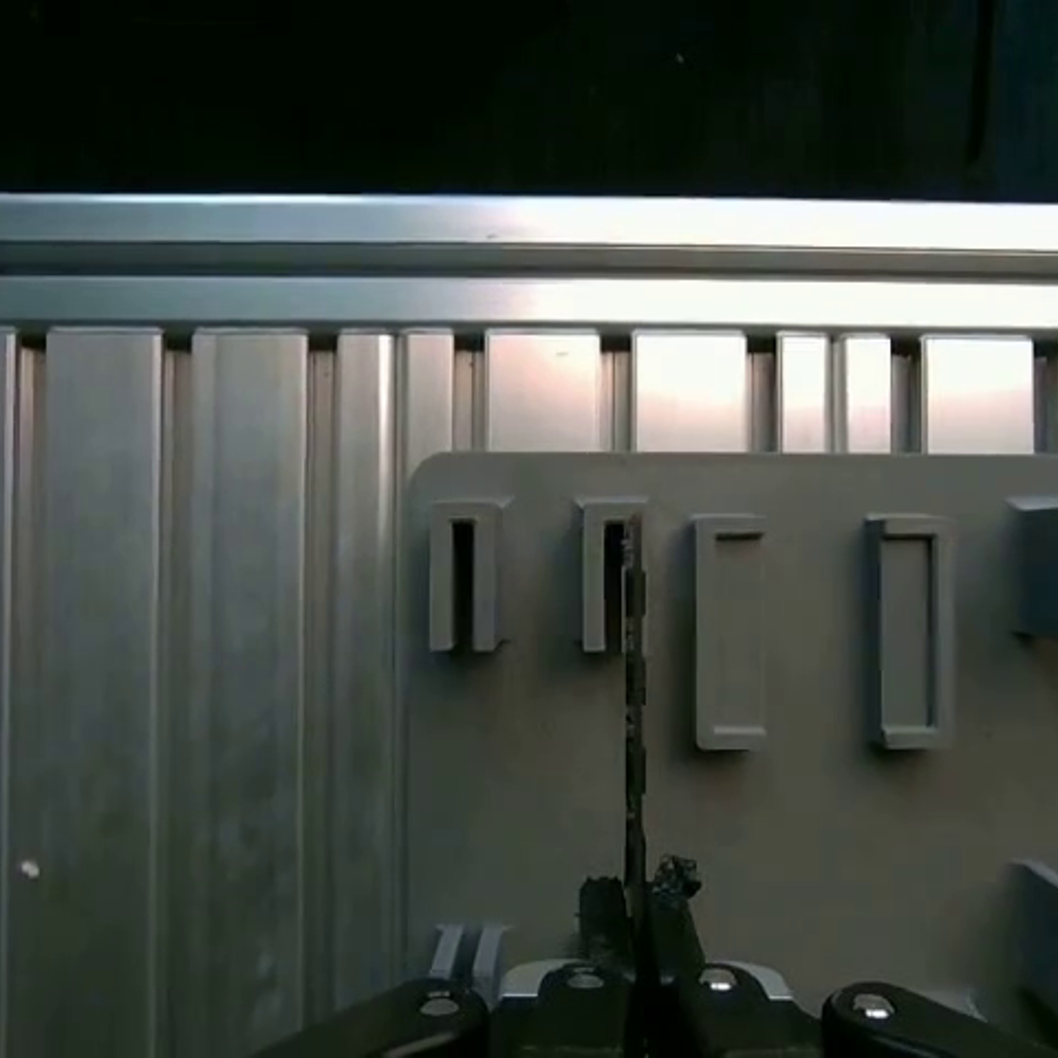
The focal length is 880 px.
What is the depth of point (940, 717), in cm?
21.6
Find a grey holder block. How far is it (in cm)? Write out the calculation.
Location: (909, 545)
Edge pixels: (910, 514), (910, 748)
Size in pixels = 748 − 514 = 234 px
True size ≈ 5.8 cm
Distance = focal length × true size ÷ size in pixels = 880 × 5.8 ÷ 234 = 21.8 cm
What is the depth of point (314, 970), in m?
0.231
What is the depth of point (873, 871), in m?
0.228
